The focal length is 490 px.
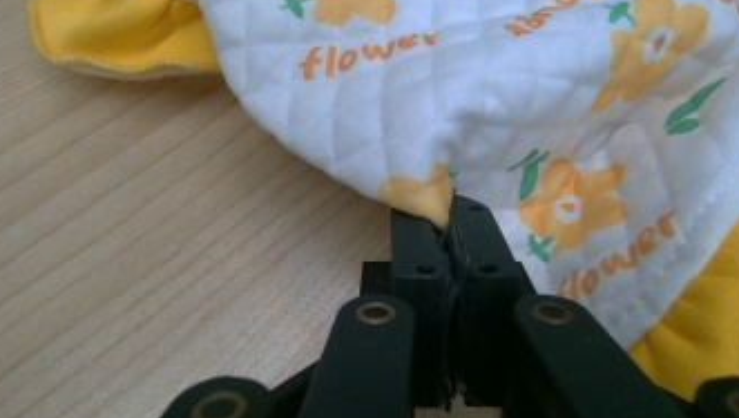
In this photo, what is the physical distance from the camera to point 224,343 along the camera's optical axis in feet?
0.383

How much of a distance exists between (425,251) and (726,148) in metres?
0.061

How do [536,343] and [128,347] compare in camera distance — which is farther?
[128,347]

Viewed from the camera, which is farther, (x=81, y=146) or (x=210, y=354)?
(x=81, y=146)

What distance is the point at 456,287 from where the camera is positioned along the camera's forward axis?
8.2cm

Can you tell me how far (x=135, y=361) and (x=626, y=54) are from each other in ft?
0.410

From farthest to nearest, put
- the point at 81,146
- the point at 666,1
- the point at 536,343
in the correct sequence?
the point at 81,146 → the point at 666,1 → the point at 536,343

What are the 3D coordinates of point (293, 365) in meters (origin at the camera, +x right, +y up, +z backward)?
(-0.018, -0.037, -0.115)

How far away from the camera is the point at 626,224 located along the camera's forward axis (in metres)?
0.095

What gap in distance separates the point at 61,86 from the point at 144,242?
5.8 cm

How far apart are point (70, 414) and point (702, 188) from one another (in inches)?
5.50

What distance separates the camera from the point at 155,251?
125mm

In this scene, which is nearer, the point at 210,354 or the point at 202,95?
the point at 210,354

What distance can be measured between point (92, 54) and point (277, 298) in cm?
8.3

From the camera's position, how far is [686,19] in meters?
0.093

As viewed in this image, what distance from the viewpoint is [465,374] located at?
7.9 cm

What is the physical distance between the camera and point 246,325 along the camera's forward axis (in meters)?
0.119

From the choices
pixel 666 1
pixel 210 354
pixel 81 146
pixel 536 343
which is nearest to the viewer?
pixel 536 343

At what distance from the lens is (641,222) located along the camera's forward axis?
0.307 ft

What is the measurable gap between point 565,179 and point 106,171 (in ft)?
0.389

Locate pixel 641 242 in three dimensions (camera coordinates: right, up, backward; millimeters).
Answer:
(53, -7, -92)

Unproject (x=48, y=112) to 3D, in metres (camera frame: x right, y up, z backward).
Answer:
(-0.092, 0.027, -0.141)

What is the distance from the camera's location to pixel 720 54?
3.85 inches
